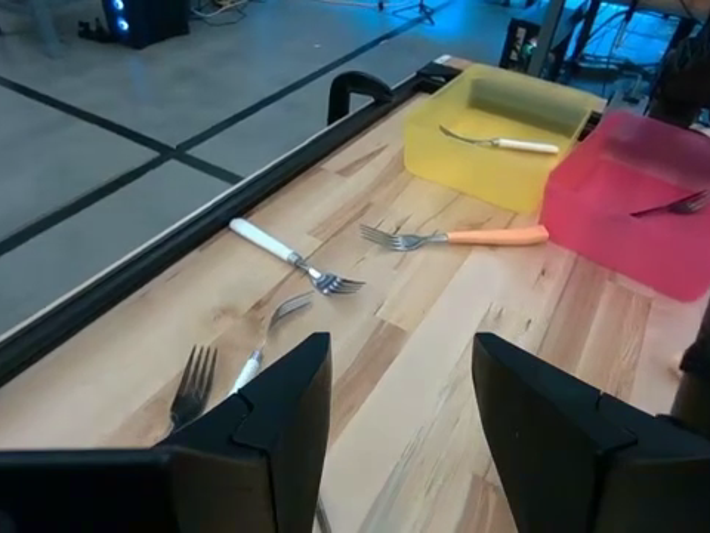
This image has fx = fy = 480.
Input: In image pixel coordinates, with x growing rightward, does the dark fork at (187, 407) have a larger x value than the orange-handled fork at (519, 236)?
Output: No.
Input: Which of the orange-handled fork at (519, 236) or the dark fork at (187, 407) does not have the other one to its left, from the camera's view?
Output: The dark fork.
